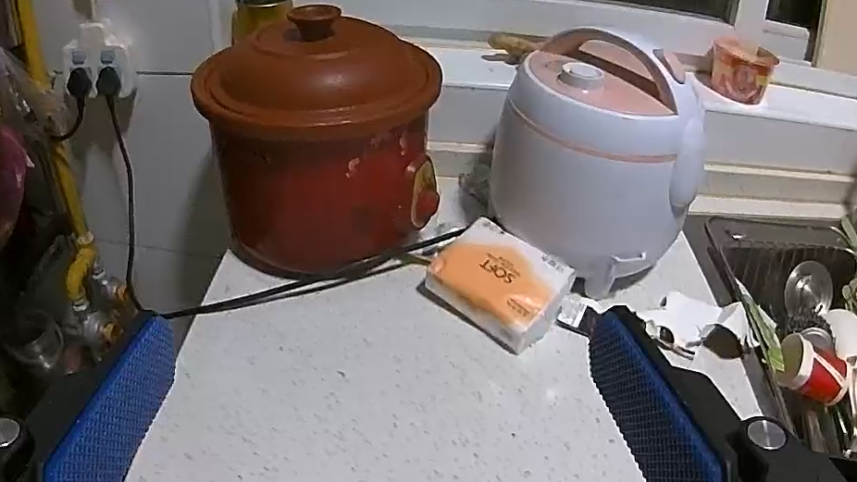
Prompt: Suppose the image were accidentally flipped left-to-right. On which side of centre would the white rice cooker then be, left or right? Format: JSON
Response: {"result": "left"}

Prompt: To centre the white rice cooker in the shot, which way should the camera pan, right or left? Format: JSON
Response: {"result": "right"}

